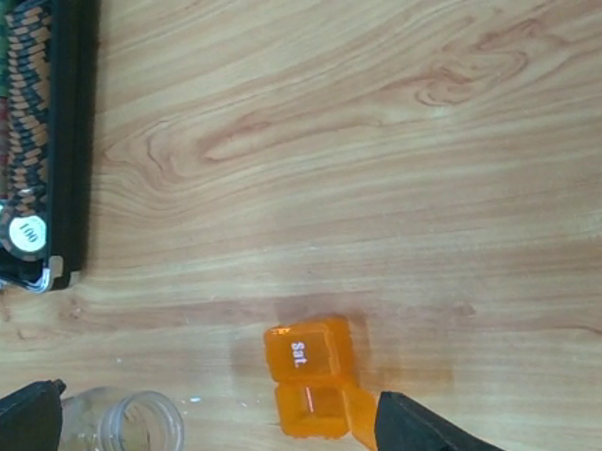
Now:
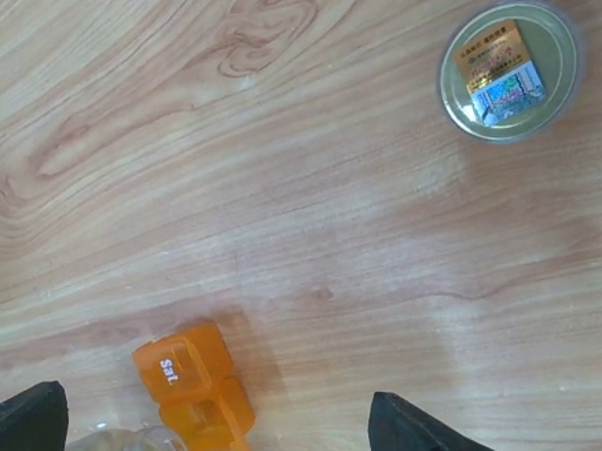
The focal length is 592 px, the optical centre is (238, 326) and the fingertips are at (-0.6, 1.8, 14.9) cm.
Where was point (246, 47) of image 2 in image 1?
[449, 81]
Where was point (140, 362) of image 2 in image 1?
[270, 342]
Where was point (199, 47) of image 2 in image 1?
[403, 74]
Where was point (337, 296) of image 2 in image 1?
[478, 314]
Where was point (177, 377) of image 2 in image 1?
[306, 361]
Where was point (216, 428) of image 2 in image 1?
[319, 419]
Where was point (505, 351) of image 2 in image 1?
out of view
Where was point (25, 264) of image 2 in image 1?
[162, 236]
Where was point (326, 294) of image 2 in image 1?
[467, 311]
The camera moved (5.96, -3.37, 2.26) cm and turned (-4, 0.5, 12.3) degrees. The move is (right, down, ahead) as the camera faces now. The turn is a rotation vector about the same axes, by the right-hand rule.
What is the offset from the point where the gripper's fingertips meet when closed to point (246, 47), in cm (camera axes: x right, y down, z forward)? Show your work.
Match in image 1: (449, 81)
Lens distortion: small
Without the rotation = (449, 81) rotated by (4, -0.5, -12.3) degrees = (387, -9)
Disparity in x = 387 - 246 = 141 px
Pixels from centre = 387 - 238 = 149 px
Depth = (focal length * move right - pixels from centre * move ahead) / disparity = (592 * 5.96 - 149 * 2.26) / 141 = (3528.32 - 336.74) / 141 = 3191.58 / 141 = 22.6 cm
Right of the camera = (x - centre x) * depth / focal length = (246 - 238) * 22.6 / 592 = 0.3 cm
Down from the camera = (y - centre y) * depth / focal length = (47 - 326) * 22.6 / 592 = -10.7 cm
Offset = (right, down, depth) - fingertips = (0.3, -10.7, 22.6) - (-0.6, 1.8, 14.9) = (0.9, -12.5, 7.7) cm
Is that point where the fingertips would close? no
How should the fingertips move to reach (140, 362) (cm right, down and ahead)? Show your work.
Match in image 1: (270, 342)
Lens distortion: small
Without the rotation = (270, 342) rotated by (4, -0.5, -12.3) degrees = (263, 294)
Disparity in x = 263 - 140 = 123 px
Pixels from centre = 263 - 238 = 25 px
Depth = (focal length * move right - pixels from centre * move ahead) / disparity = (592 * 5.96 - 25 * 2.26) / 123 = (3528.32 - 56.5) / 123 = 3471.82 / 123 = 28.2 cm
Right of the camera = (x - centre x) * depth / focal length = (140 - 238) * 28.2 / 592 = -4.7 cm
Down from the camera = (y - centre y) * depth / focal length = (362 - 326) * 28.2 / 592 = 1.7 cm
Offset = (right, down, depth) - fingertips = (-4.7, 1.7, 28.2) - (-0.6, 1.8, 14.9) = (-4.1, -0.1, 13.3) cm
Is that point where the fingertips would close? no
